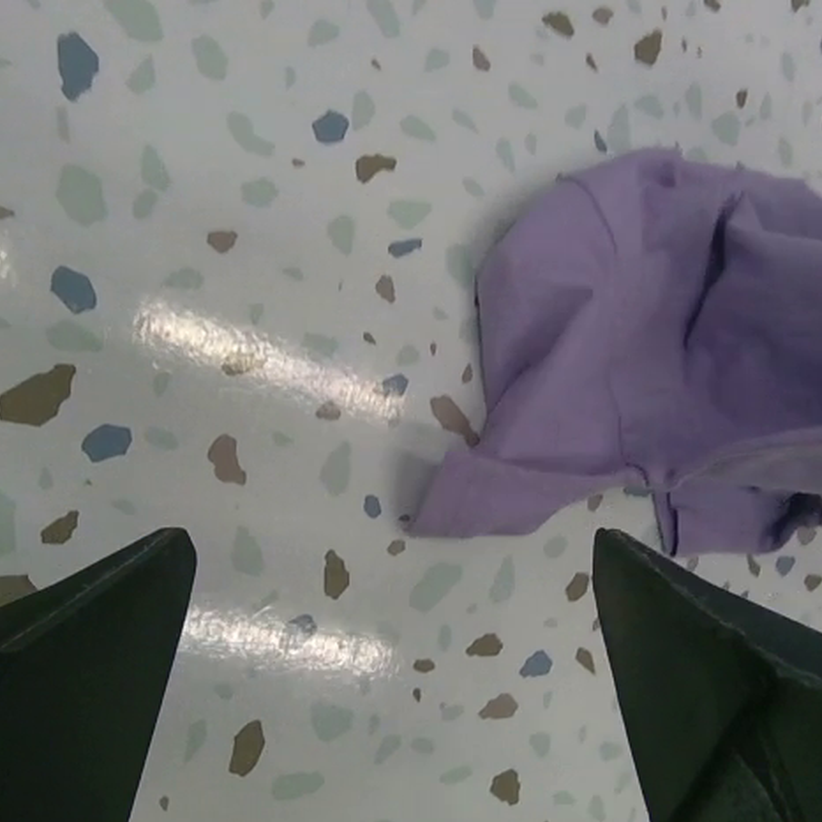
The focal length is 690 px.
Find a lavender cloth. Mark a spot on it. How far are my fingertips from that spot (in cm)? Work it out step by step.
Where the fingertips would meet: pixel (389, 542), depth ~ 14.8 cm
Lavender cloth: pixel (701, 343), depth ~ 33.4 cm
Forward = object depth - fingertip depth = 33.4 - 14.8 = 18.6 cm
Right of the fingertips ~ 14.2 cm
Down from the fingertips ~ -6.6 cm
Straight-line distance = sqrt(forward**2 + right**2 + down**2) = sqrt(18.6**2 + 14.2**2 + (-6.6)**2) = 24.3 cm
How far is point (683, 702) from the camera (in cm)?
9.8
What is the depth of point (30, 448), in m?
0.220
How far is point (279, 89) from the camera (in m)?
0.256
